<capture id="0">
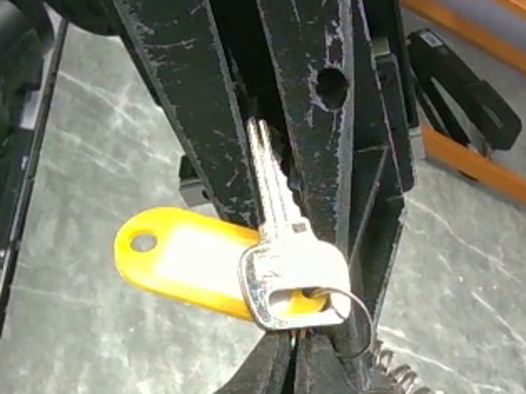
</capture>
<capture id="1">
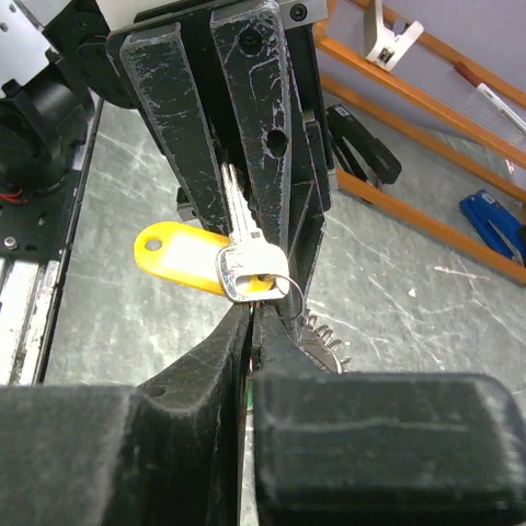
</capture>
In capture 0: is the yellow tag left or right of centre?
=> left
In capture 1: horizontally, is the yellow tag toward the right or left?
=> left
